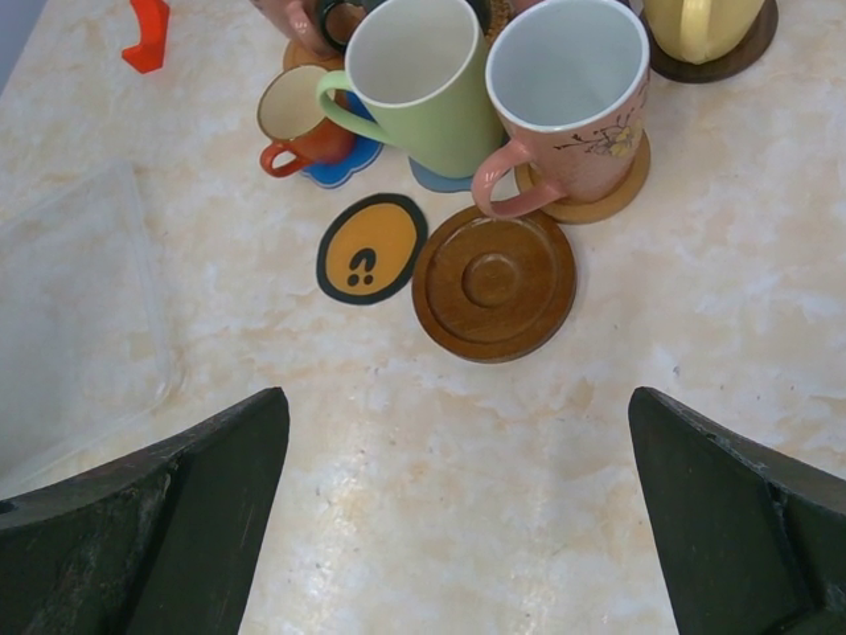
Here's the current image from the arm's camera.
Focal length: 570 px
**If this photo were rotated a quarter turn clockwise, would the pale green cup at [417, 53] end up below or above the pink flowered cup at [569, 56]?
a: above
b: below**
a

**With 12 o'clock as straight ahead, which is closer to the direction of the dark brown coaster at [719, 72] for a viewer in front of the camera looking back at it: 9 o'clock or 3 o'clock?
a: 3 o'clock
b: 9 o'clock**
b

**If the pink flowered cup at [569, 56] should be pushed toward the pale green cup at [417, 53], do the fingers go on its left or right side in the camera image?
a: right
b: left**
a

